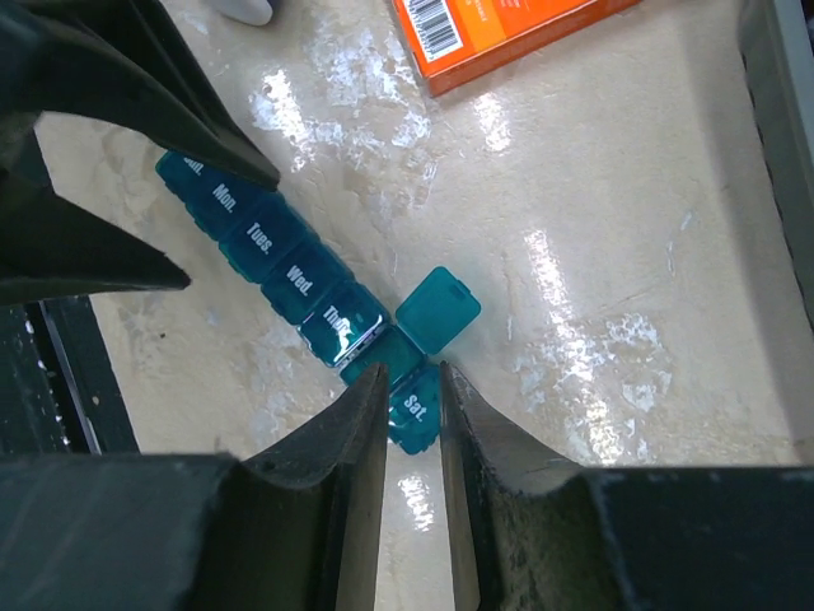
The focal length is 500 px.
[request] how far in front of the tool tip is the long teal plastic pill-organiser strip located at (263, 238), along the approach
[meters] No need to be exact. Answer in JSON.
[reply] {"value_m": 0.11}
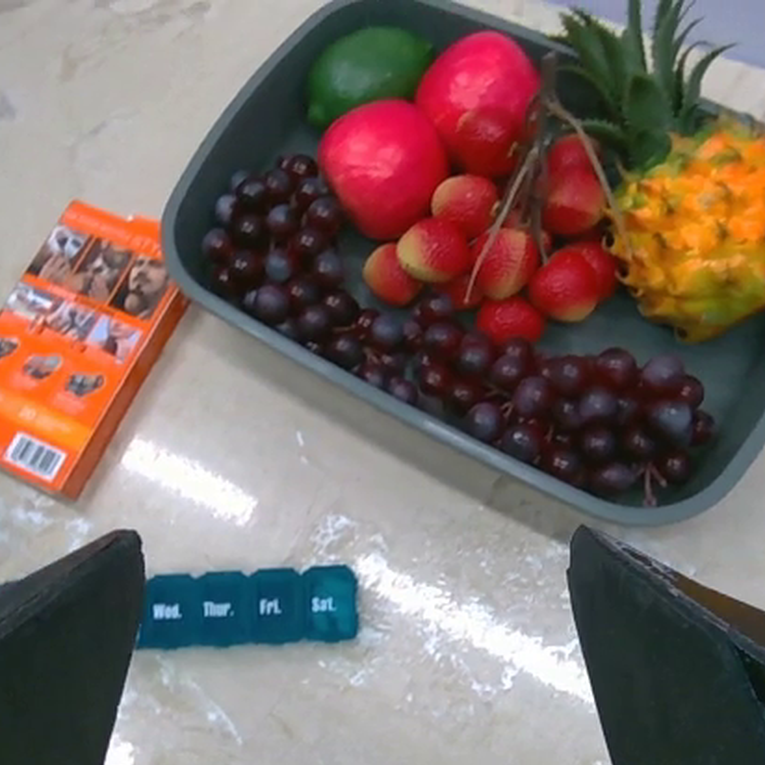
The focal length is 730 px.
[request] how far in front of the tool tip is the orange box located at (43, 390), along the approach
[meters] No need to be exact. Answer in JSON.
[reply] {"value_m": 0.23}
